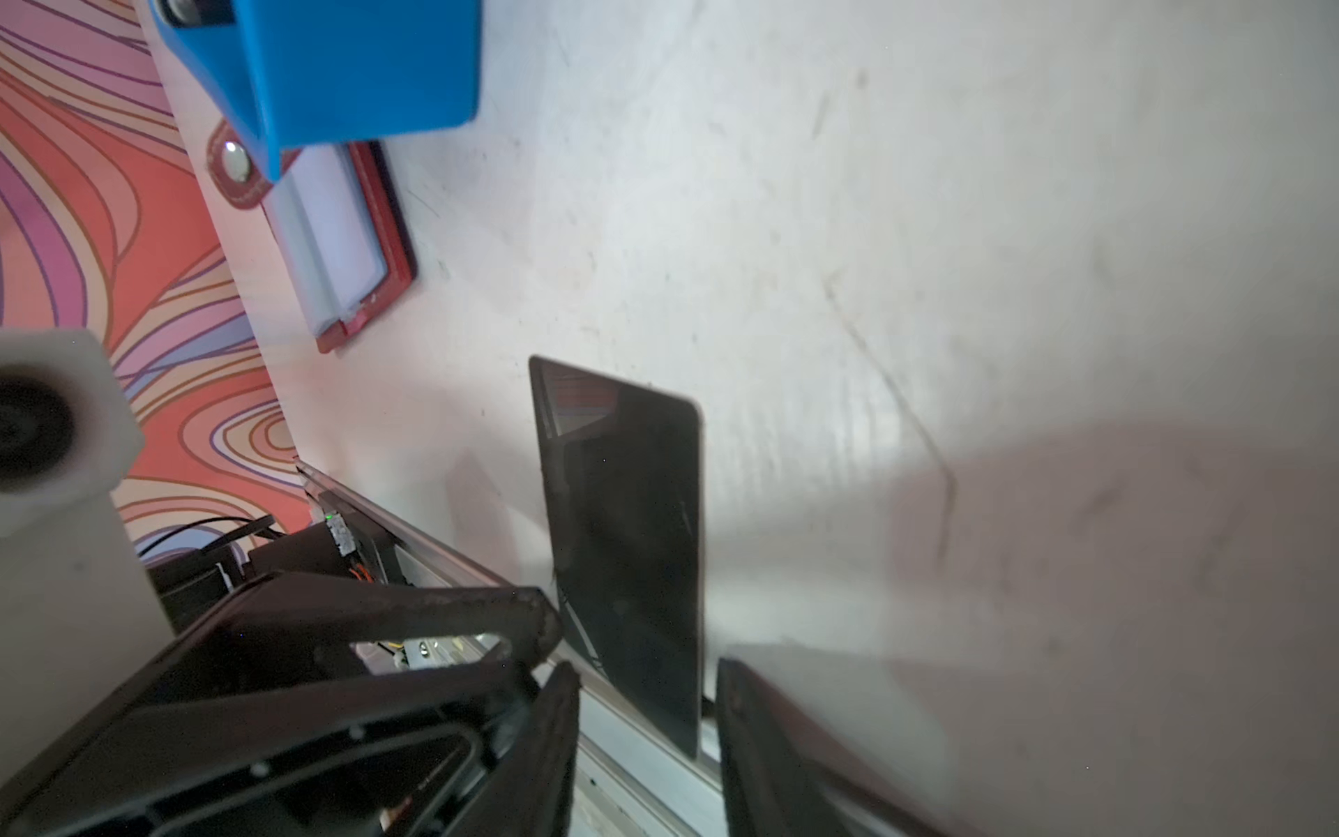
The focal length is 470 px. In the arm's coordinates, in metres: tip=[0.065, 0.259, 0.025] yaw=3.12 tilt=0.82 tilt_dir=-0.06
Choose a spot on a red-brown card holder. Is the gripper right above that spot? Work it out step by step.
Red-brown card holder: pixel (339, 238)
Going straight down, the gripper lands at: (681, 643)
Gap right in the picture ≈ -0.157 m
Gap up in the picture ≈ 0.067 m
Picture right, in the arm's axes = (cos(yaw), sin(yaw)) = (cos(3.12), sin(3.12)) = (-1.000, 0.022)
Picture up, in the arm's axes = (-sin(yaw), cos(yaw)) = (-0.022, -1.000)
Move = gap right * picture right + gap up * picture up = -0.157 * (-1.000, 0.022) + 0.067 * (-0.022, -1.000) = (0.156, -0.070) m
Goal = tip + move = (0.065, 0.259) + (0.156, -0.070) = (0.221, 0.189) m
Length of the move = sqrt(0.156^2 + (-0.070)^2) = 0.171 m
Lined up (within 0.02 m)? 0.171 >= 0.02, so no
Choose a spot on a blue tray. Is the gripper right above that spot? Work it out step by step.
Blue tray: pixel (346, 64)
Going straight down, the gripper lands at: (681, 643)
Gap right in the picture ≈ -0.052 m
Gap up in the picture ≈ 0.101 m
Picture right, in the arm's axes = (cos(yaw), sin(yaw)) = (cos(3.12), sin(3.12)) = (-1.000, 0.022)
Picture up, in the arm's axes = (-sin(yaw), cos(yaw)) = (-0.022, -1.000)
Move = gap right * picture right + gap up * picture up = -0.052 * (-1.000, 0.022) + 0.101 * (-0.022, -1.000) = (0.050, -0.102) m
Goal = tip + move = (0.065, 0.259) + (0.050, -0.102) = (0.115, 0.157) m
Length of the move = sqrt(0.050^2 + (-0.102)^2) = 0.114 m
Lined up (within 0.02 m)? 0.114 >= 0.02, so no
